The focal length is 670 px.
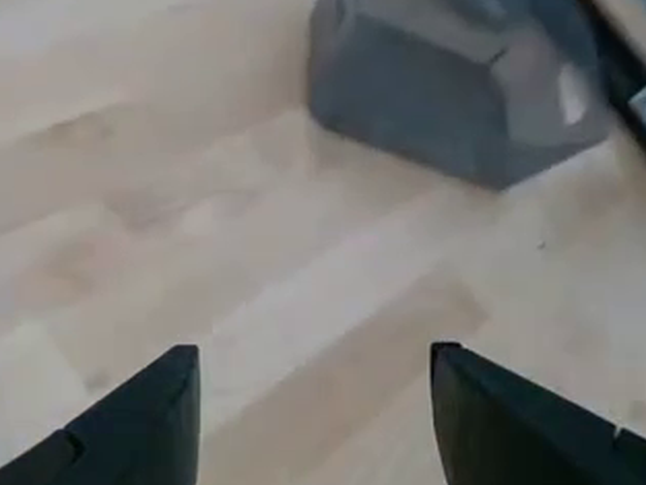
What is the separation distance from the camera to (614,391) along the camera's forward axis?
483 mm

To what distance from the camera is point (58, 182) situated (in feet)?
1.125

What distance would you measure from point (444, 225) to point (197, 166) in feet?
0.586

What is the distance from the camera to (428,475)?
38.1 centimetres

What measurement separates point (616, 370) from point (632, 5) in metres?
0.427

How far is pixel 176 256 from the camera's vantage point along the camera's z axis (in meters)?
0.360

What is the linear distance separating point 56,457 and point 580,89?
1.631 feet

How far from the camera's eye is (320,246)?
16.18 inches

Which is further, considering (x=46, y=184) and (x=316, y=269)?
(x=316, y=269)

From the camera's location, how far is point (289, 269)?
15.47 inches

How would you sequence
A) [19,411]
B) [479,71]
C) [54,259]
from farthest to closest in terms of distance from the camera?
[479,71] > [54,259] > [19,411]

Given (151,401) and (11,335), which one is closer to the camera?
(151,401)

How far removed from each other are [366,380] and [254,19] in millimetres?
257

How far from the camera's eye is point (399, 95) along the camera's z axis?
0.420 m

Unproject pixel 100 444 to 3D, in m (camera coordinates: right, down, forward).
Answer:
(-0.024, 0.021, 0.068)

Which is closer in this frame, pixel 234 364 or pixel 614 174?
pixel 234 364

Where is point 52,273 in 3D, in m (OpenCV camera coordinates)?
(-0.135, 0.015, 0.321)

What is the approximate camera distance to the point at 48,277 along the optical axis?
31.9cm

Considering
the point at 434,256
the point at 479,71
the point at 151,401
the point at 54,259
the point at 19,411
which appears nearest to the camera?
the point at 151,401

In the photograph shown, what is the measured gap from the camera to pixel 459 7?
1.772 ft

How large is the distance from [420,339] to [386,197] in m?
0.098

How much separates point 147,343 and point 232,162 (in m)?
0.129

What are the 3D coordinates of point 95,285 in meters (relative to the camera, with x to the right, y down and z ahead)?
(-0.116, 0.022, 0.330)
